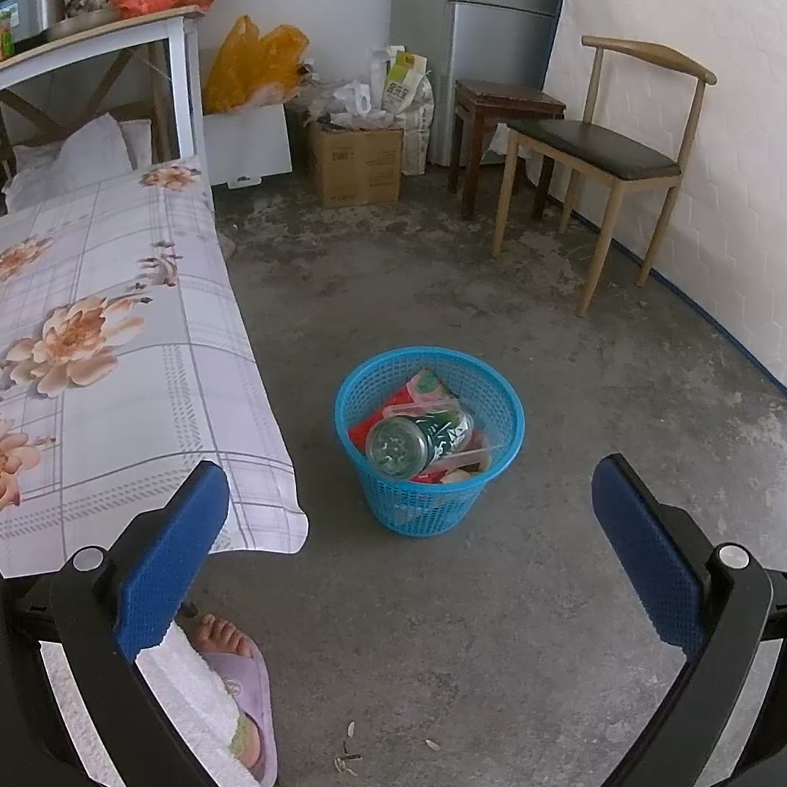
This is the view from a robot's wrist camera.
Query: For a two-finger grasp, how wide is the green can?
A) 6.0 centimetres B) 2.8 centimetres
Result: A) 6.0 centimetres
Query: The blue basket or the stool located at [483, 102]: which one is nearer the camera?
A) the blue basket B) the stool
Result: A) the blue basket
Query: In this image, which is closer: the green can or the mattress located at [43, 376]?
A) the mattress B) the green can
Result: A) the mattress
